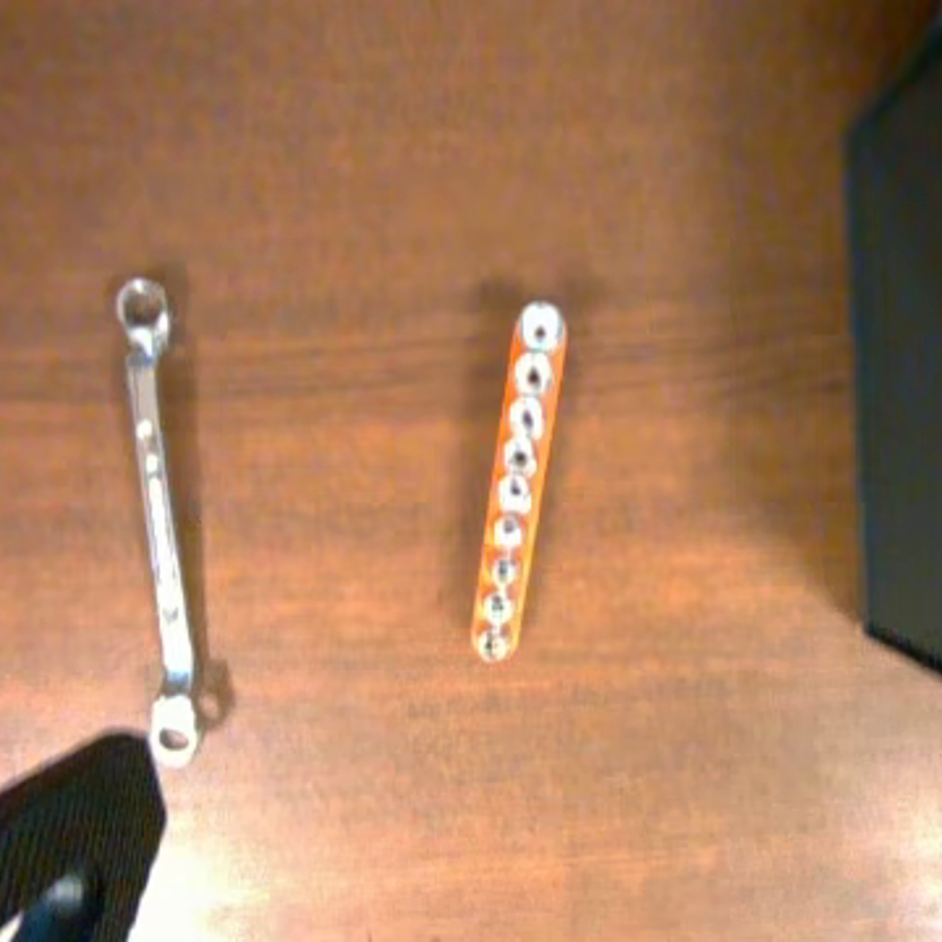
[request] Does the silver wrench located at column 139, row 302 lie on the left-hand or right-hand side of the gripper?
a: right
b: left
[reply] b
